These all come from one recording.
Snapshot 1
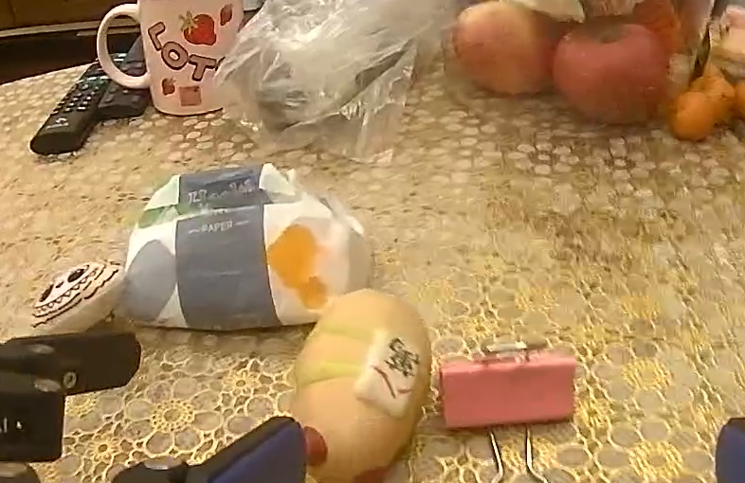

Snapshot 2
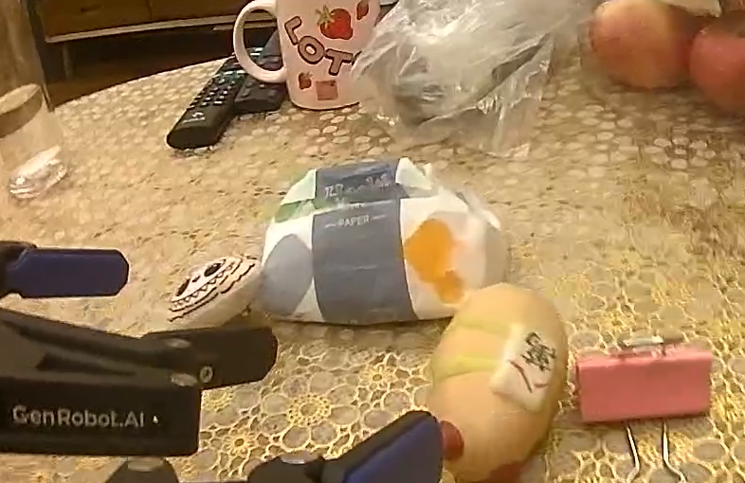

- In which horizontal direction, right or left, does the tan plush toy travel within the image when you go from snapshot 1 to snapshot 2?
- Right.
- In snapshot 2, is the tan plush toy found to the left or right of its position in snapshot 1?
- Right.
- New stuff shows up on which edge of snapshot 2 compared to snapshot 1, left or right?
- Left.
